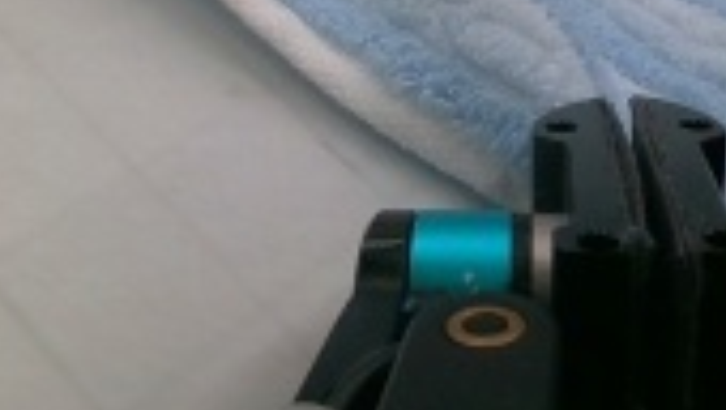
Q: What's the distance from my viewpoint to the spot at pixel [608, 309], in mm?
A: 74 mm.
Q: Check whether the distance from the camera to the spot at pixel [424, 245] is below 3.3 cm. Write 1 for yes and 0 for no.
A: 0
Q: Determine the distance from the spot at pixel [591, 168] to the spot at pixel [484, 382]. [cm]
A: 3 cm.
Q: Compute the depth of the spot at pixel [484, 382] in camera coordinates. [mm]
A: 63 mm.
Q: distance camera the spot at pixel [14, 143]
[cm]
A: 12 cm.
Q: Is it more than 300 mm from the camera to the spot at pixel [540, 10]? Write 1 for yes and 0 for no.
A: 0
